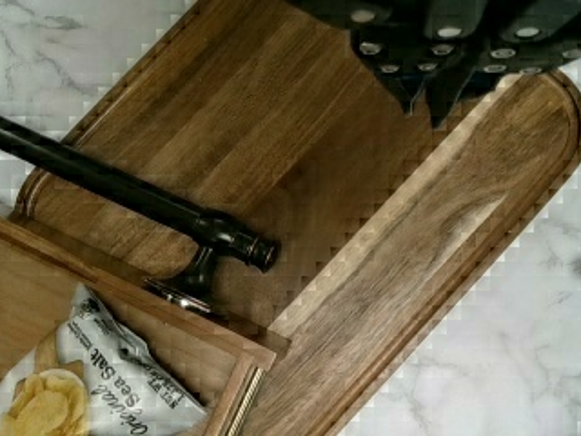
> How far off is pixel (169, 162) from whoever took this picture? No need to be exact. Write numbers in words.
eighteen inches
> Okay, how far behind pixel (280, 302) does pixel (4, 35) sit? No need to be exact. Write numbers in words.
three inches
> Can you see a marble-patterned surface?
yes
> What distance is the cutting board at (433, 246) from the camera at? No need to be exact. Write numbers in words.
seventeen inches
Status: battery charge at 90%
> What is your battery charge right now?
90%
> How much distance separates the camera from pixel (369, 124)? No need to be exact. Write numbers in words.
seventeen inches
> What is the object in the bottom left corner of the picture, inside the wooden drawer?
a bag of chips
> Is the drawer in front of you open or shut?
open
